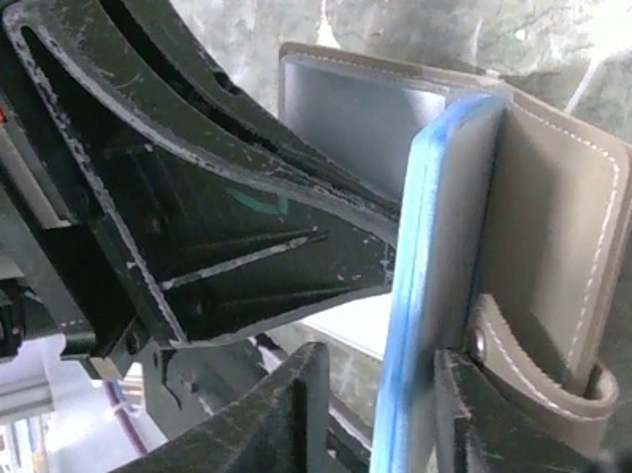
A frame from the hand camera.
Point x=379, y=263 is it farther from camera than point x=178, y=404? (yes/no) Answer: no
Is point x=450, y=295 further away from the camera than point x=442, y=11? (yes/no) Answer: no
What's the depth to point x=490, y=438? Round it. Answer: 9 centimeters
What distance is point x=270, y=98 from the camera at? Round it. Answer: 29 centimeters
